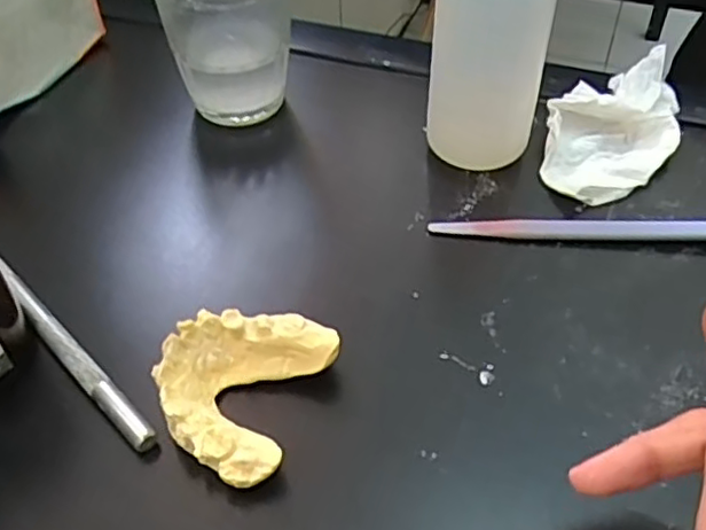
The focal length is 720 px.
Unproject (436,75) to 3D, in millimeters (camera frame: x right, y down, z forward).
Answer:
(35, -80, 303)

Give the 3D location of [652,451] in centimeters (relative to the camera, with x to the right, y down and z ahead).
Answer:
(7.9, 4.9, 18.9)

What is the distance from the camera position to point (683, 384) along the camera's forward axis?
0.247 meters

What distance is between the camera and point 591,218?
0.978 feet

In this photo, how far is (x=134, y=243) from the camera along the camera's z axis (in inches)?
17.12

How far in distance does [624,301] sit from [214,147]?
0.203 meters

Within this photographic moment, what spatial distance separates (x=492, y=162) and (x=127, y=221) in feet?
0.753

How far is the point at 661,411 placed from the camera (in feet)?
0.790

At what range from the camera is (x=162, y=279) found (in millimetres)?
440

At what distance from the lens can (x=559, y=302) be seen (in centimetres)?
27.3

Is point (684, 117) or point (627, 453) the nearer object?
point (627, 453)

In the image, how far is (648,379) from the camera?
248mm

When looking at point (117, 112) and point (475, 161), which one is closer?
point (475, 161)

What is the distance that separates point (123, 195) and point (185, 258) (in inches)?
2.09

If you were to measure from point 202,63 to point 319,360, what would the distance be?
160 millimetres

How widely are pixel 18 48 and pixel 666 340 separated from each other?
1.065ft

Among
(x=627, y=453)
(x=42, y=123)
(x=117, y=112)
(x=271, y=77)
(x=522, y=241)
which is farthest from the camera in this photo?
(x=117, y=112)

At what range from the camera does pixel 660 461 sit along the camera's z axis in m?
0.189

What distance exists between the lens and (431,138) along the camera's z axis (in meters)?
0.325

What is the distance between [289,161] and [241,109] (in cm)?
3.4

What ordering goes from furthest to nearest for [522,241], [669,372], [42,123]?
[42,123]
[522,241]
[669,372]

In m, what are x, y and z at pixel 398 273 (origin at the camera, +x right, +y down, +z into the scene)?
(0.018, 0.003, 0.287)

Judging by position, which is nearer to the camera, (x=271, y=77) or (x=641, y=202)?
(x=641, y=202)
